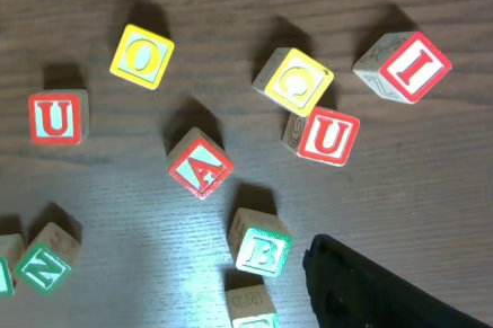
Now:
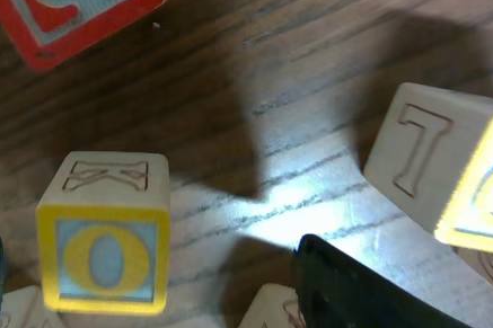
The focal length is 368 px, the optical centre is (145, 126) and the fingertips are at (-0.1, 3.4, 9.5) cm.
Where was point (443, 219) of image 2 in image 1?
[268, 85]
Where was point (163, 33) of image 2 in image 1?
out of view
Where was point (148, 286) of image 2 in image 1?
[153, 75]
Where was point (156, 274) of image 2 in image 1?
[159, 70]
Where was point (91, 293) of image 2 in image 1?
[130, 71]
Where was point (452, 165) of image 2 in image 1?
[277, 67]
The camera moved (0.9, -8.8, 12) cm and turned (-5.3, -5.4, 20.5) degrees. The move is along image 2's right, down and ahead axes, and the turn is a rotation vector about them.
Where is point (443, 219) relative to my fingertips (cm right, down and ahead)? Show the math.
In image 1: (268, 85)
Lens distortion: small
With the camera's turn undone = (268, 85) rotated by (5.3, 5.4, -20.5) degrees = (280, -1)
Shift in y = -1 - 219 = -220 px
Pixels from centre = -1 - 126 = -127 px
Depth = (focal length * move down - pixels from centre * move ahead) / shift = (368 * (-8.8) - (-127) * 12) / (-220) = (-3238.4 - (-1524)) / (-220) = -1714.4 / (-220) = 7.8 cm
Right of the camera = (x - centre x) * depth / focal length = (443 - 145) * 7.8 / 368 = 6.3 cm
Down from the camera = (y - centre y) * depth / focal length = (219 - 126) * 7.8 / 368 = 2.0 cm
Offset = (right, down, depth) - fingertips = (6.3, 2.0, 7.8) - (-0.1, 3.4, 9.5) = (6.4, -1.4, -1.7) cm
Between the fingers? no
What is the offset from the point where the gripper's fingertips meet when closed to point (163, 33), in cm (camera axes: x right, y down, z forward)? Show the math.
In image 1: out of view, so can't triangulate
Estimated depth: about 9.7 cm
Right of the camera = (x - centre x) * depth / focal length = (163 - 145) * 9.7 / 368 = 0.5 cm
Down from the camera = (y - centre y) * depth / focal length = (33 - 126) * 9.7 / 368 = -2.5 cm
Offset = (right, down, depth) - fingertips = (0.5, -2.5, 9.7) - (-0.1, 3.4, 9.5) = (0.6, -5.9, 0.2) cm
Between the fingers? no
